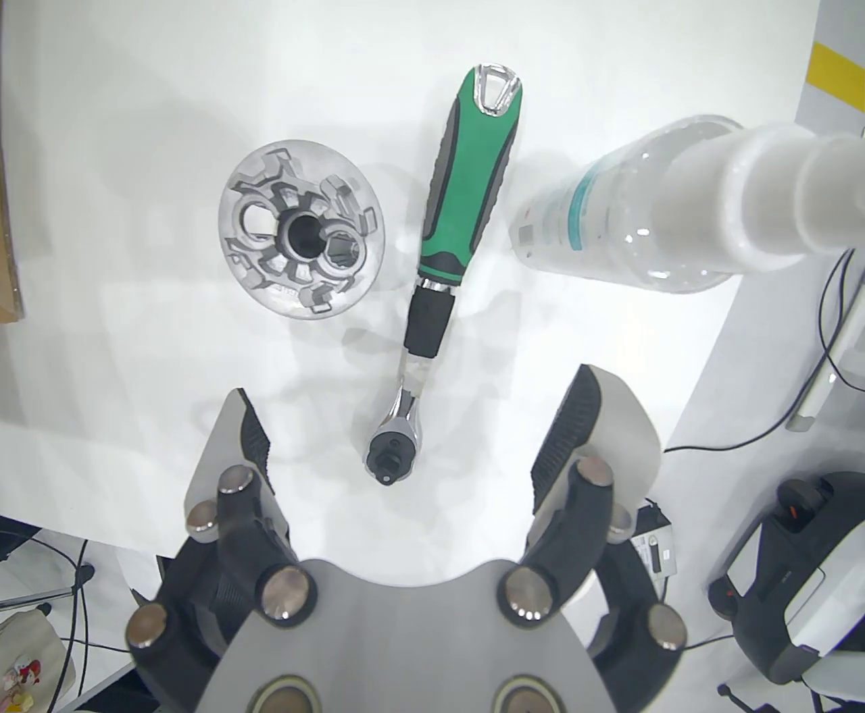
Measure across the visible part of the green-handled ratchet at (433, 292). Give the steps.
True size ~ 19.7 cm
Opposite edges: (379, 481), (499, 65)
Size in pixels = sqrt((499 - 379)**2 + (481 - 65)**2) = 433 px
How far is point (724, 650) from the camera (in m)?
1.12
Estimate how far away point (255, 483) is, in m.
0.08
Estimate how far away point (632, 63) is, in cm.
13.7
